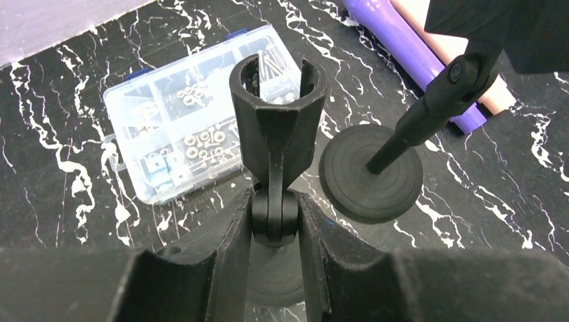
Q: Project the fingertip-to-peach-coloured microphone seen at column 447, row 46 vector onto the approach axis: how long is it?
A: 24.2cm ahead.
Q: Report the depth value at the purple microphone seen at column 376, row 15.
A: I'd say 34.5cm.
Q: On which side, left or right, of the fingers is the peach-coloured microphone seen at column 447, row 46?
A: Going by the photo, right.
